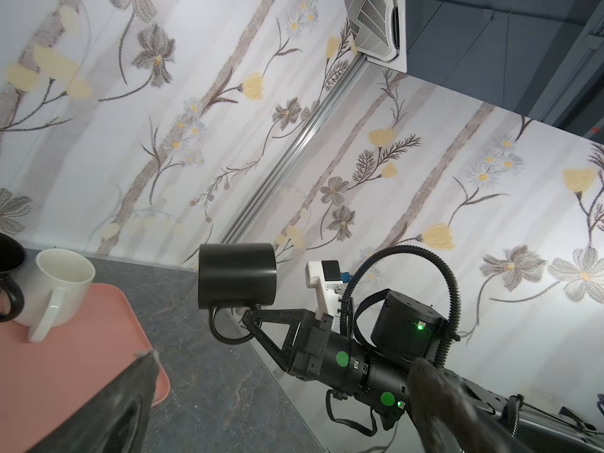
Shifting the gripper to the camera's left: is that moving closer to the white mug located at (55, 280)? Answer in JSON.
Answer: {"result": "yes"}
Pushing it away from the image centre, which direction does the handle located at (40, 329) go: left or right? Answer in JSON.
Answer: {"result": "left"}
